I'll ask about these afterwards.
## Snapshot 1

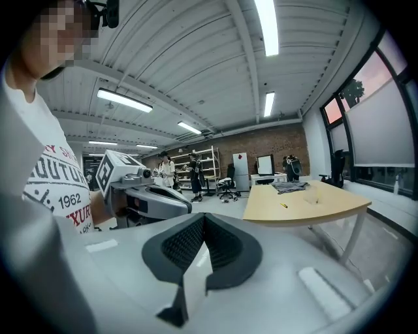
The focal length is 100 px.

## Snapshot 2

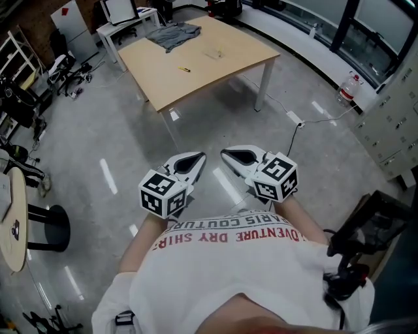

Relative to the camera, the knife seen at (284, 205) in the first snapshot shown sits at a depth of 0.6 m.
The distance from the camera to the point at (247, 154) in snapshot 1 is 4.4 m.
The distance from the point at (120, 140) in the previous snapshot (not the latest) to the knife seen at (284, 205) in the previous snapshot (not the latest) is 6.7 m.
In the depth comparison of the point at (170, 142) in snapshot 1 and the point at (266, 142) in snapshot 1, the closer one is the point at (266, 142) in snapshot 1.
